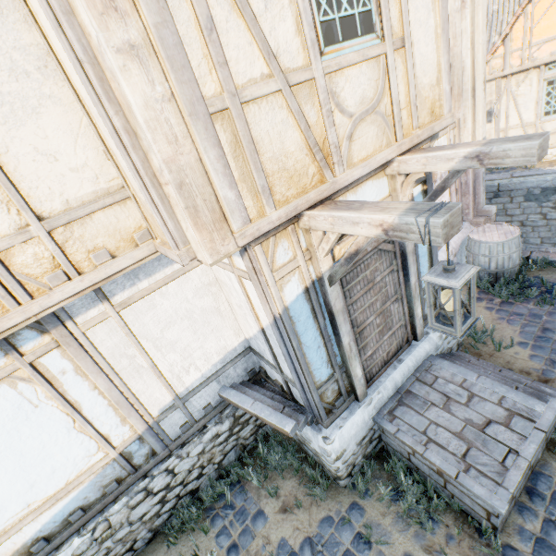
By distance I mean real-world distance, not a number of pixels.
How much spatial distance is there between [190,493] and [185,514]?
277 mm

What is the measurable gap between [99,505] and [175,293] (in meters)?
3.14

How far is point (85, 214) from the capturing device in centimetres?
275

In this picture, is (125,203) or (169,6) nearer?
(169,6)

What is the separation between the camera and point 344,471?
13.7 feet

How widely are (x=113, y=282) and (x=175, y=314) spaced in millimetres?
930

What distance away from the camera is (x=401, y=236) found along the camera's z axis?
2.15 metres

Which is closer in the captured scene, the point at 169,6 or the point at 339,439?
the point at 169,6

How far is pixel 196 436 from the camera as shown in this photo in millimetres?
4655

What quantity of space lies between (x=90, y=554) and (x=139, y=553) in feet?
2.43

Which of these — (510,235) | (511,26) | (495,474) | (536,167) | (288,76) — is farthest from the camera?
(536,167)

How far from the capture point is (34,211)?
8.39ft

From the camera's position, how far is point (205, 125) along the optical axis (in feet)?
6.85

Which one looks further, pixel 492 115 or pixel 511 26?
pixel 492 115

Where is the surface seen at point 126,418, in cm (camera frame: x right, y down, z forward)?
(-211, 195, 405)

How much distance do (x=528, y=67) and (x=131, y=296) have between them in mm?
14643

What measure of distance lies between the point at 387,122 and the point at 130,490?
587cm

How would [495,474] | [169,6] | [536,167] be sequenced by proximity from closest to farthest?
[169,6] → [495,474] → [536,167]

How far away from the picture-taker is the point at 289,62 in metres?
2.40

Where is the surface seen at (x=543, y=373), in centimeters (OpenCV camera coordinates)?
(426, 154, 485)

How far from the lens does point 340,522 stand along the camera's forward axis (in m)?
4.00

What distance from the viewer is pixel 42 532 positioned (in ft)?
12.2

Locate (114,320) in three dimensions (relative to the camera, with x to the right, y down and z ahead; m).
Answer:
(-2.07, 0.53, 3.68)
